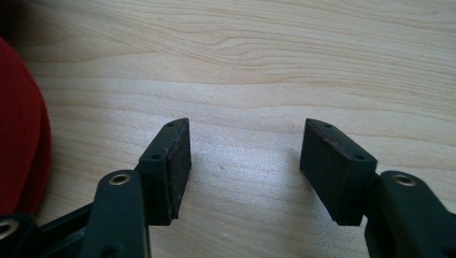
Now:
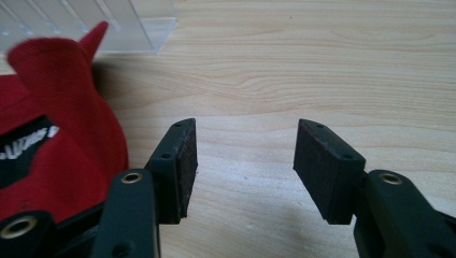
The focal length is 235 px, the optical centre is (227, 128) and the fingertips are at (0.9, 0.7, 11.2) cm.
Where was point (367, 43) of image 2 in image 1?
[368, 12]
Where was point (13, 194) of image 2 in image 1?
out of view
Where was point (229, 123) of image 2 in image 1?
[202, 93]
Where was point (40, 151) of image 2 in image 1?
out of view
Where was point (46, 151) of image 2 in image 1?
out of view
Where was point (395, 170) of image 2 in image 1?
[401, 166]
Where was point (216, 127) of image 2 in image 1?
[184, 97]
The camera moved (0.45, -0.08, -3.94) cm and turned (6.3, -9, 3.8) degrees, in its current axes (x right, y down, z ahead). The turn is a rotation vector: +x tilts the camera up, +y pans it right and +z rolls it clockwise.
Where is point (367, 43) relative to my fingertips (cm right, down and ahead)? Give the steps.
In image 1: (368, 12)
Lens distortion: small
Without the rotation = (368, 12) rotated by (-6.3, 9, -3.8) degrees = (406, 21)
Shift in x = 406 - 367 = 39 px
Pixels from centre = 406 - 227 = 179 px
Depth = (focal length × move right - pixels from centre × move ahead) / shift = (235 × 0.45 - 179 × (-3.94)) / 39 = (105.75 - (-705.26)) / 39 = 811.01 / 39 = 20.8 cm
Right of the camera = (x - centre x) × depth / focal length = (367 - 227) × 20.8 / 235 = 12.4 cm
Down from the camera = (y - centre y) × depth / focal length = (43 - 128) × 20.8 / 235 = -7.5 cm
From the fingertips = (right, down, depth) - fingertips = (12.4, -7.5, 20.8) - (0.9, 0.7, 11.2) = (11.5, -8.2, 9.6) cm
Between the fingers? no
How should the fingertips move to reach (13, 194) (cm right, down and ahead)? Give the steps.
In image 1: out of view, so can't triangulate
Depth ≈ 15.6 cm
Right of the camera ≈ -14.4 cm
Down from the camera ≈ 4.4 cm
From the fingertips = (right, down, depth) - fingertips = (-14.4, 4.4, 15.6) - (0.9, 0.7, 11.2) = (-15.3, 3.7, 4.4) cm
Between the fingers? no
